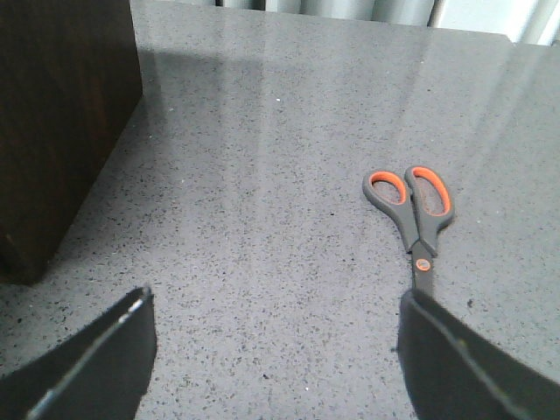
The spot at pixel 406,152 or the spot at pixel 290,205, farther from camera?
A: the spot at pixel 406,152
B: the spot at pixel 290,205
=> A
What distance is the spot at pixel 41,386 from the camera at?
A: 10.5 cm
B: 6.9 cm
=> B
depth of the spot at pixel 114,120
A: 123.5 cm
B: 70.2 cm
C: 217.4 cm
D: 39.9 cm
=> D
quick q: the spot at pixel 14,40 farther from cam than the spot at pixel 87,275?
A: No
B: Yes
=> A
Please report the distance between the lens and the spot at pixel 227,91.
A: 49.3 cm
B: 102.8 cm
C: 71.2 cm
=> A
